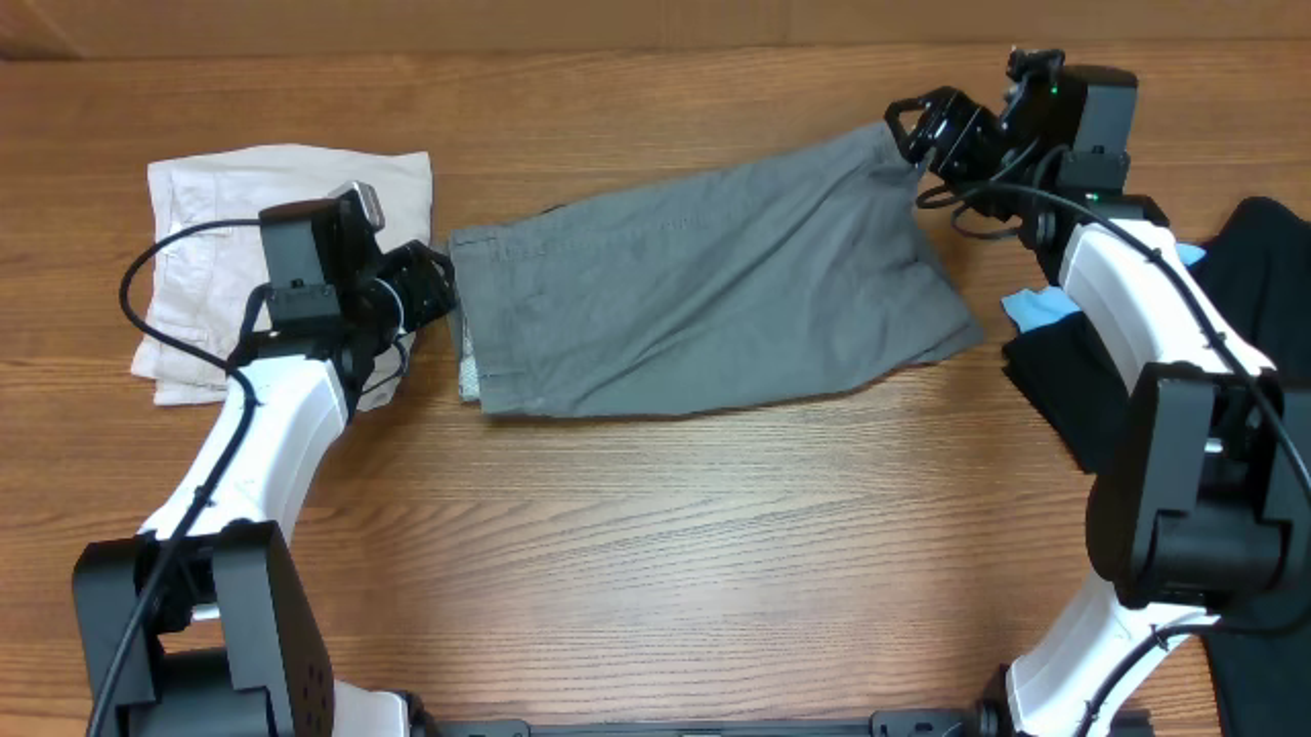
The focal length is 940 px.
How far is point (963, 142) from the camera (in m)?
0.780
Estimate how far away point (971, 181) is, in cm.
79.3
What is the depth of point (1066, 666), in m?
0.611
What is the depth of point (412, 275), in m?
0.773
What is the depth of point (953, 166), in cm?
78.8
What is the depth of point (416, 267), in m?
0.769
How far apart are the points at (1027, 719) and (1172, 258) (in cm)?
33.0
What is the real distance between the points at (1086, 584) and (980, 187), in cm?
35.1
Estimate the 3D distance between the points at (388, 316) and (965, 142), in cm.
49.5
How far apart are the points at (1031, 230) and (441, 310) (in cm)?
46.5
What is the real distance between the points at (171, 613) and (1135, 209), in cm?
65.2
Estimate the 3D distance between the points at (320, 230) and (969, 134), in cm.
52.2
